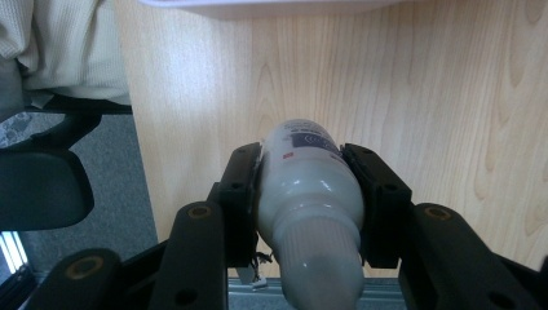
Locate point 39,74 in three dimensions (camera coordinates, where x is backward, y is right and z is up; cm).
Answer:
(-29.1, -24.5, 8.4)

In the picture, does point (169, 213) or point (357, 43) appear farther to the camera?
point (169, 213)

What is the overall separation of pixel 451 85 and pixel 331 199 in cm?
24.2

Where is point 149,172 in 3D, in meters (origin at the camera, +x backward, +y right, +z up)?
(-0.287, -0.127, -0.018)

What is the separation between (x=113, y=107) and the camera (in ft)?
1.358

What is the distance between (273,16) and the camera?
0.232 m

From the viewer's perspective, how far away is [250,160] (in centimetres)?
9.2

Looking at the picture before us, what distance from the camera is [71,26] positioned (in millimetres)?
263

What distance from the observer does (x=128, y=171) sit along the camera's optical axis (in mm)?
918

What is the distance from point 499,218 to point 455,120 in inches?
5.24

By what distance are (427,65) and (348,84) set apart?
7.0 centimetres

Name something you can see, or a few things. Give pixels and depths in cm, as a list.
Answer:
- ribbed cap [318,249]: 6.0 cm

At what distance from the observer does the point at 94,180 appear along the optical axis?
93.4cm

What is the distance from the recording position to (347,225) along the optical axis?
0.220 feet

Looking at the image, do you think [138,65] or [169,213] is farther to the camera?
[169,213]

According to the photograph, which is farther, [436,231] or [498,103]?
[498,103]

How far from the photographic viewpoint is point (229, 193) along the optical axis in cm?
7.5

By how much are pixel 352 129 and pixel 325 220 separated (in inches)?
8.44
